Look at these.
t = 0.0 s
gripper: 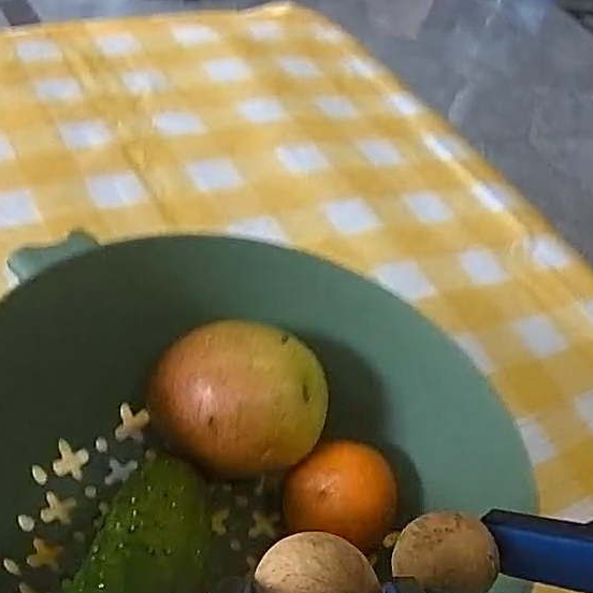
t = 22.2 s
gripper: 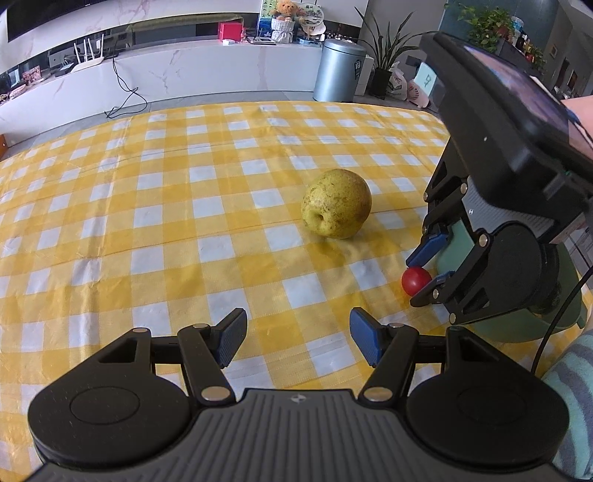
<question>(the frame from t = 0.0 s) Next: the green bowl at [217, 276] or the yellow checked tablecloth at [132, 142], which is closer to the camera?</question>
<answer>The green bowl, by the look of it.</answer>
